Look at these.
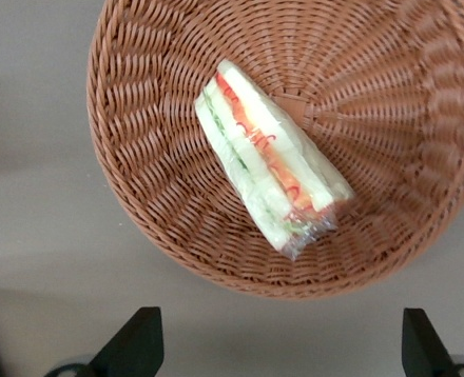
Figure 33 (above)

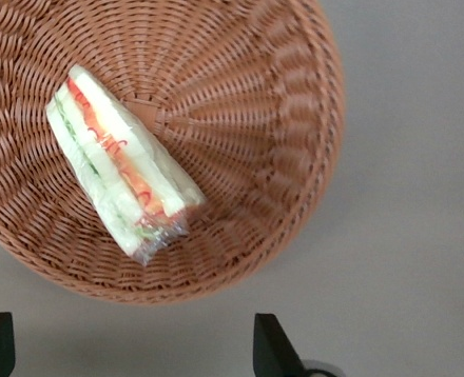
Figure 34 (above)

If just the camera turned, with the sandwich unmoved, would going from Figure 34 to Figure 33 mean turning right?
No.
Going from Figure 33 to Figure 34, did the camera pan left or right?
Right.
